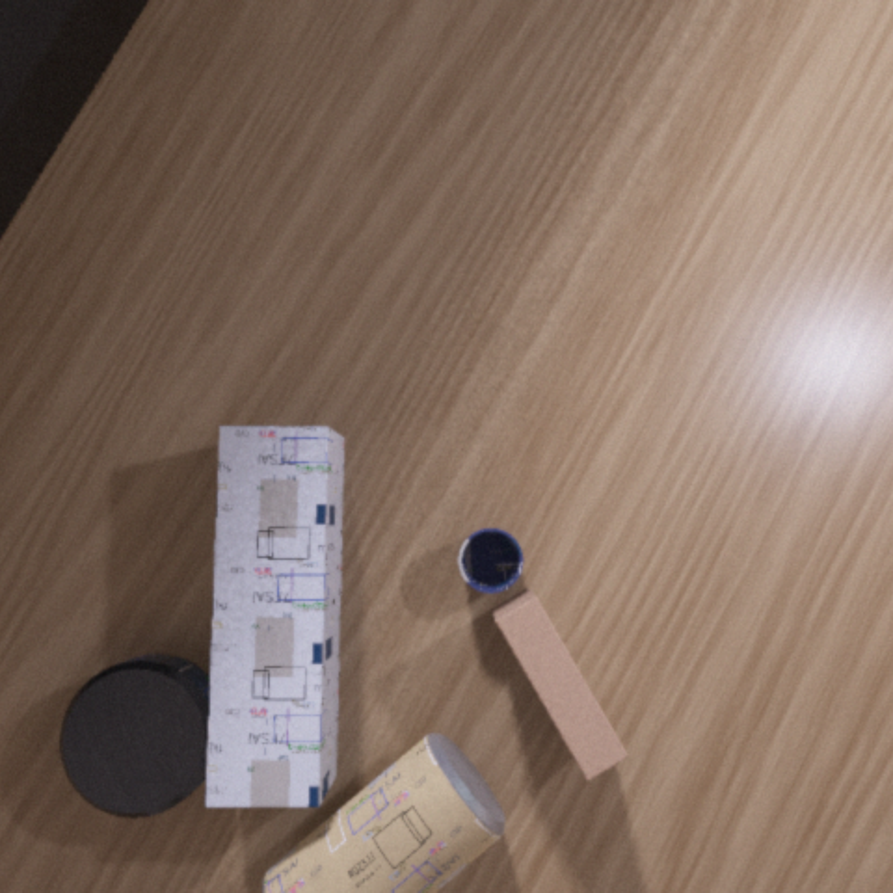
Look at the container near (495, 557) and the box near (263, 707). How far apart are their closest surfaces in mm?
71
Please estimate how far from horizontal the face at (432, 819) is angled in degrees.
7
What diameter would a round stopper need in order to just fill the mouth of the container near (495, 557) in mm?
33
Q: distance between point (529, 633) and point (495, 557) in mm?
78
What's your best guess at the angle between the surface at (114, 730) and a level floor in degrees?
0
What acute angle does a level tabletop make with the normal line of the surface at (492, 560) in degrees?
90
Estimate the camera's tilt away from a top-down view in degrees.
6
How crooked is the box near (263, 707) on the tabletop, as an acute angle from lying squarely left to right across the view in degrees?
89
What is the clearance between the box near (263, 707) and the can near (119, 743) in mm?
5
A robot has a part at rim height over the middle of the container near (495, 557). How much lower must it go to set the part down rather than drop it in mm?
32
